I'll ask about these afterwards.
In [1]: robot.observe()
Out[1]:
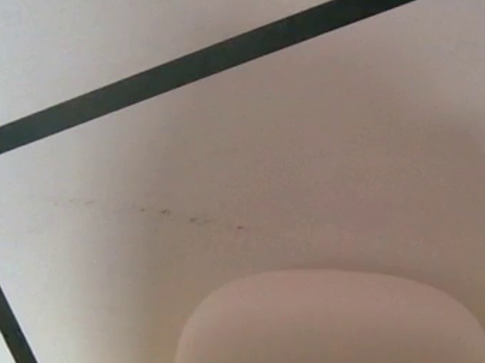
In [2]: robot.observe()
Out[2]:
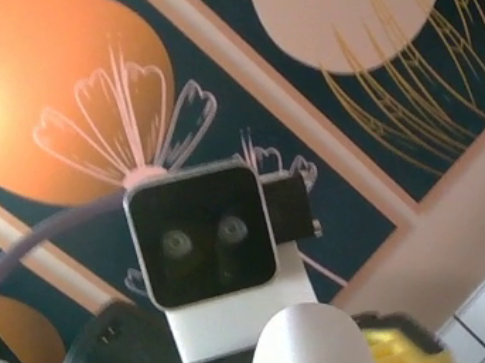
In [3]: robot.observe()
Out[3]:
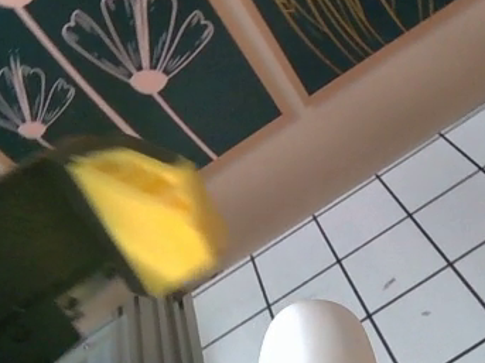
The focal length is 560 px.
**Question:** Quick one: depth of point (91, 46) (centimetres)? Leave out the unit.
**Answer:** 67.7

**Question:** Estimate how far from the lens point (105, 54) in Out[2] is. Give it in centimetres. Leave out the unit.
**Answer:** 70.5

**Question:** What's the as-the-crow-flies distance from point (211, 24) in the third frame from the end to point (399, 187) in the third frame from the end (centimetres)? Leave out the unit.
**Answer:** 3.6

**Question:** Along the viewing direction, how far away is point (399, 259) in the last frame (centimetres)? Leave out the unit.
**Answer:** 59.9

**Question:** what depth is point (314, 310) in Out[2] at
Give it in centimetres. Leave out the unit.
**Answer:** 10.0

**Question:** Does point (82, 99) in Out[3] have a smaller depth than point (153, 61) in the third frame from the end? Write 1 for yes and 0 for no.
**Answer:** 0

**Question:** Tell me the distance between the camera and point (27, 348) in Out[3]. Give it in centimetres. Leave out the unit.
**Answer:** 20.5

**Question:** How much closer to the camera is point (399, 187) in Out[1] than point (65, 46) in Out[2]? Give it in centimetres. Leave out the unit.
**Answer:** 62.0

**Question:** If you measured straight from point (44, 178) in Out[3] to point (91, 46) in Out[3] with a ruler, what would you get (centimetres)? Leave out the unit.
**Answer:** 50.3

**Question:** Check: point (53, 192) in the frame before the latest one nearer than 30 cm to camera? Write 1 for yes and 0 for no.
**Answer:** 0

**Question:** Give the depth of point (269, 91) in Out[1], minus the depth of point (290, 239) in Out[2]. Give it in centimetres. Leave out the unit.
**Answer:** -10.0

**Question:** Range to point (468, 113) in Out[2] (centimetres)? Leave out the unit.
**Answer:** 73.8

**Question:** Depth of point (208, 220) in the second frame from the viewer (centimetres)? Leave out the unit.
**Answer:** 17.8

